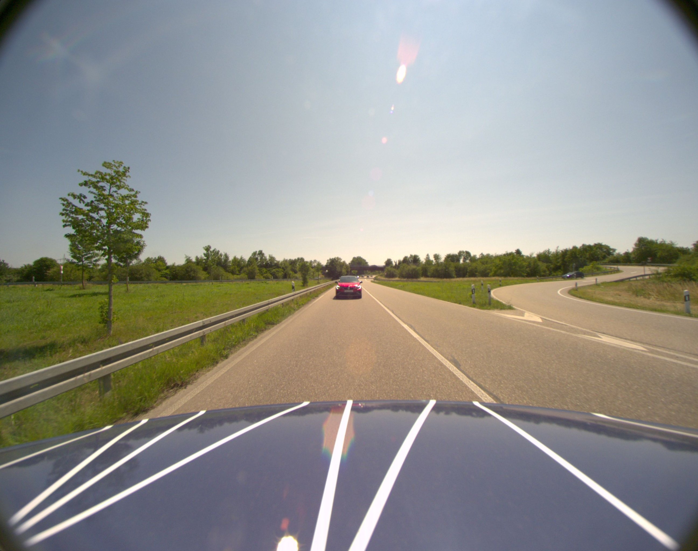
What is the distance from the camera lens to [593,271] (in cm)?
6000

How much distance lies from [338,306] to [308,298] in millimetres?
3686

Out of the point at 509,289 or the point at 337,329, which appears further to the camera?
the point at 509,289

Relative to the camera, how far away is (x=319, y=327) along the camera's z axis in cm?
798

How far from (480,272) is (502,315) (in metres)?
72.6

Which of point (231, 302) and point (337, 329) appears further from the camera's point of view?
point (231, 302)

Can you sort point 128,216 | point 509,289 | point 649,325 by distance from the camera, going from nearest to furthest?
point 128,216
point 649,325
point 509,289

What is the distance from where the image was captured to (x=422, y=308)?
462 inches

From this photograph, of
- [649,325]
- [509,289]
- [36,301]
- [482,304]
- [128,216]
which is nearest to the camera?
[128,216]

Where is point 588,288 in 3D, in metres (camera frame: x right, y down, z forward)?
(29.22, 1.23, 30.12)

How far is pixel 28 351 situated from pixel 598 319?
1710 centimetres

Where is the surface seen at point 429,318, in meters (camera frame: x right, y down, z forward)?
(2.98, 1.51, 9.19)

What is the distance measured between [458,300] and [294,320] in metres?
11.1

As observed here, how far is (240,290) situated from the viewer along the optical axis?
74.4 feet

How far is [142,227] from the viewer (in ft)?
24.3

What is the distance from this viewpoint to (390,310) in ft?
36.8

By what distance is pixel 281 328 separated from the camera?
8028 millimetres

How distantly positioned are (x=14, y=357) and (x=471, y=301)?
17182 mm

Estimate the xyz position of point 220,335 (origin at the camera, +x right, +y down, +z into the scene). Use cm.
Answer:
(-314, 140, 595)

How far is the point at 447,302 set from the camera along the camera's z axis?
14237 millimetres

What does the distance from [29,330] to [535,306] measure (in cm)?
1994

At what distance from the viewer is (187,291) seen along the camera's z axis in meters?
21.0

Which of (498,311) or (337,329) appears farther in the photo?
(498,311)
